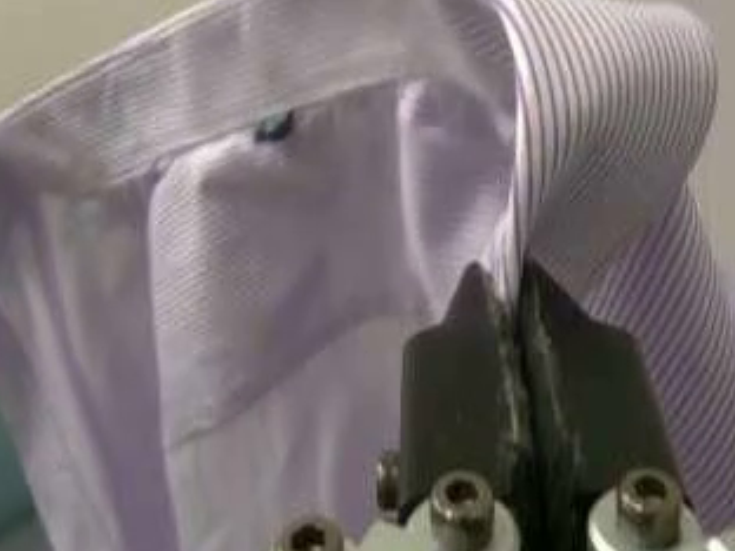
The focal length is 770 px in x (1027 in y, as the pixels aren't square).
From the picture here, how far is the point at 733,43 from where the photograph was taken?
1.937 feet

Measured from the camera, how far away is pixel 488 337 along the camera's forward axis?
0.120 m

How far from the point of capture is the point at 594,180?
143mm

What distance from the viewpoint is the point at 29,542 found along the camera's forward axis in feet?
4.312
